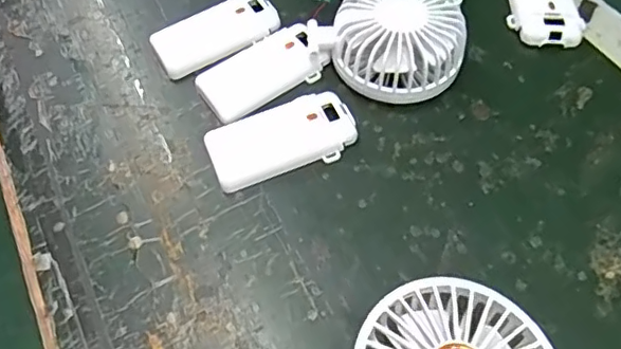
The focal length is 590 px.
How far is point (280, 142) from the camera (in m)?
0.369
